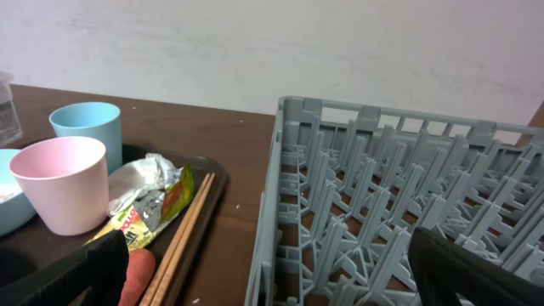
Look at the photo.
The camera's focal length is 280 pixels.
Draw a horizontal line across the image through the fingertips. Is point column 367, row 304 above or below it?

Point column 367, row 304 appears below the fingertips in the image.

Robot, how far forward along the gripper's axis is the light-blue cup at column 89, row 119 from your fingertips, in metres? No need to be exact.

Around 0.27 m to go.

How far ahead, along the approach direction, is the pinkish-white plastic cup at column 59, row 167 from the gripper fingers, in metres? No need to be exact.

Looks like 0.18 m.

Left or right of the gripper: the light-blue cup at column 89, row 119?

The answer is left.

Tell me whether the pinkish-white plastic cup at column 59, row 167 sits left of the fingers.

yes

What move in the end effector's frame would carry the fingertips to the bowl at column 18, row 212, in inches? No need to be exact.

Move 10 in left, 4 in down and 6 in forward.

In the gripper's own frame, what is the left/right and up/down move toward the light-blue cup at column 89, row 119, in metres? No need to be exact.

Move 0.24 m left and 0.04 m down.

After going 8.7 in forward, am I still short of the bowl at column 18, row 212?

no

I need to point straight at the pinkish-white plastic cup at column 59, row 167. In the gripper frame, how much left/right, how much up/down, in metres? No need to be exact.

Shift 0.22 m left and 0.06 m down.

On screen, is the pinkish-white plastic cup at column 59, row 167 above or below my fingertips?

In the photo, the pinkish-white plastic cup at column 59, row 167 is above the fingertips.

